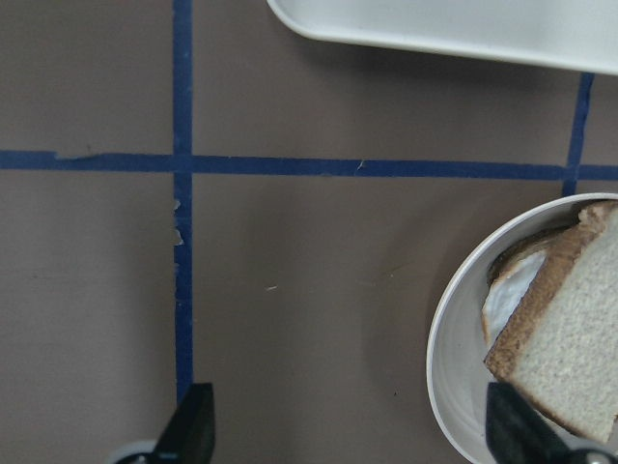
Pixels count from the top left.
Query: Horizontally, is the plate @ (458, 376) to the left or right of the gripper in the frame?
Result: right
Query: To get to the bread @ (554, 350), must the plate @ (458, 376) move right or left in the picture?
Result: right
